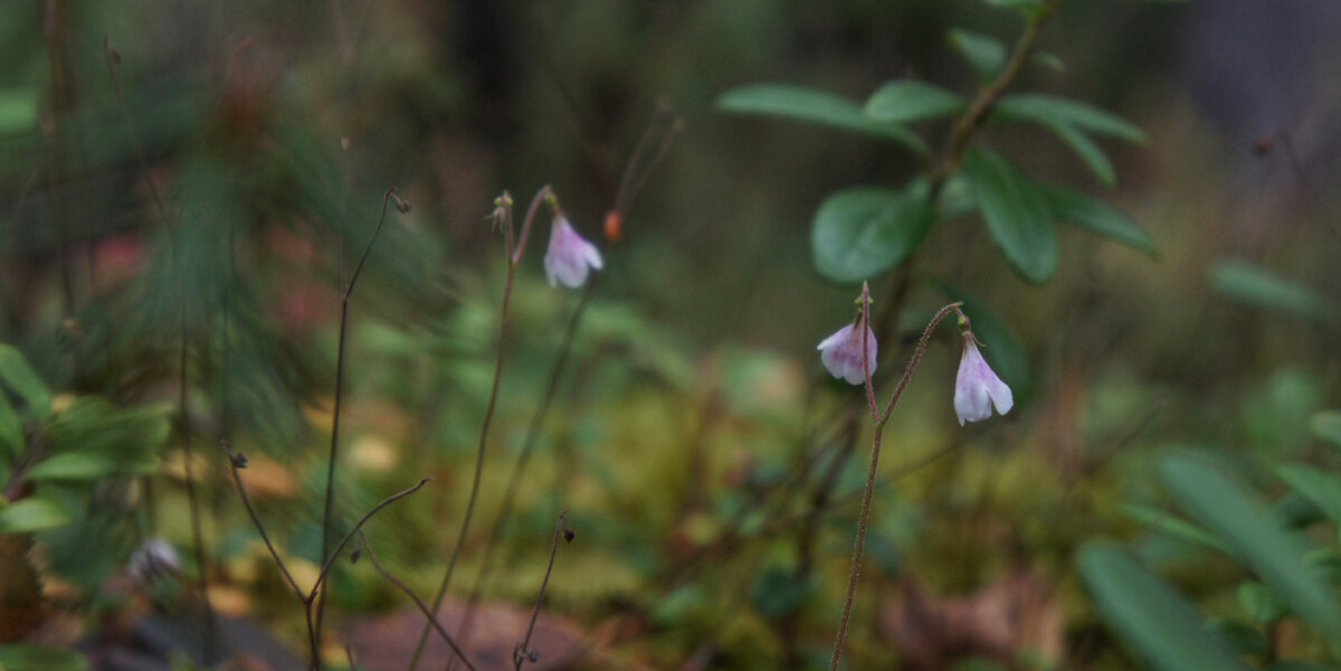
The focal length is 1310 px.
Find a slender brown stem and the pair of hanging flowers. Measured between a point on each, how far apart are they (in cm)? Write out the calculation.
Slender brown stem: pixel (355, 530), depth: about 13.5 cm
Pair of hanging flowers: pixel (968, 380), depth: about 13.1 cm
Difference in the image plane: about 6.4 cm
Depth difference = 13.5 - 13.1 = 0.4 cm
Total distance = sqrt(difference in the image plane^2 + depth difference^2) = sqrt(6.4^2 + 0.4^2) = 6.4 cm
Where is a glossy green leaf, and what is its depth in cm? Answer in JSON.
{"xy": [814, 112], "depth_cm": 17.8}
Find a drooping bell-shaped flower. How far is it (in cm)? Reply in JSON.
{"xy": [978, 387], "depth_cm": 13.1}
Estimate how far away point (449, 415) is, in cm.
24.9
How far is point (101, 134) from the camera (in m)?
0.209
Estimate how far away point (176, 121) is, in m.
0.206
